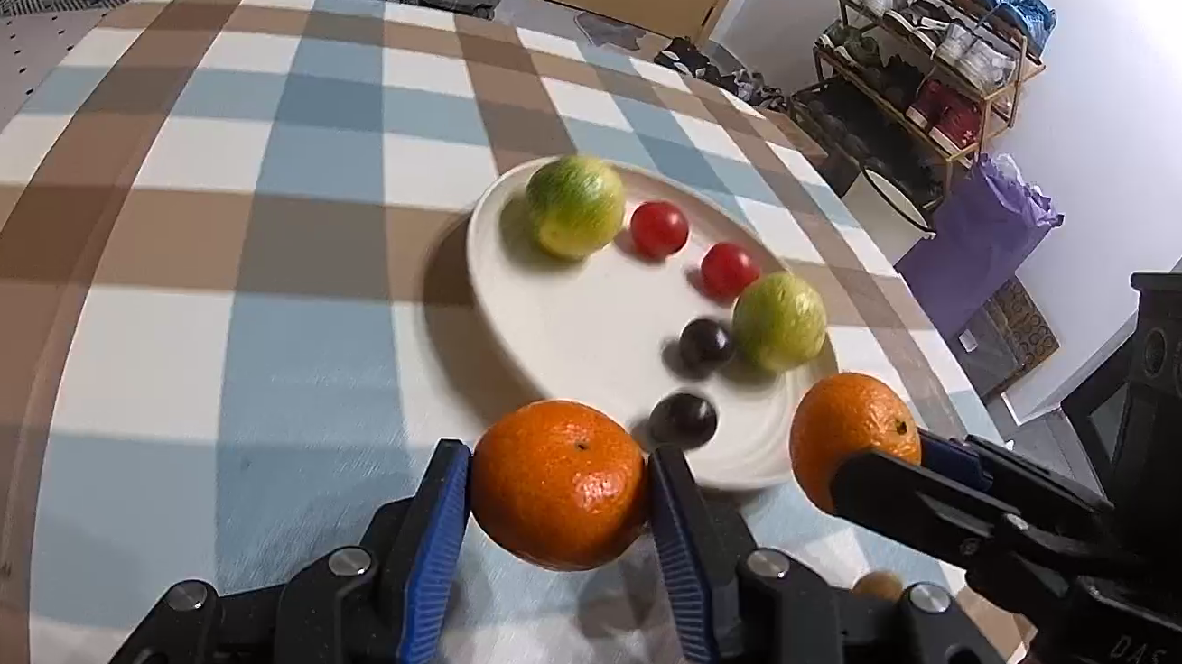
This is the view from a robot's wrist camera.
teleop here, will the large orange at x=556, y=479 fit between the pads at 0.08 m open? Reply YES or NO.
YES
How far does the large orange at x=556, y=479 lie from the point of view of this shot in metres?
Close to 0.109 m.
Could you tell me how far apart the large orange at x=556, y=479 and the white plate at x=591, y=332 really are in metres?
0.139 m
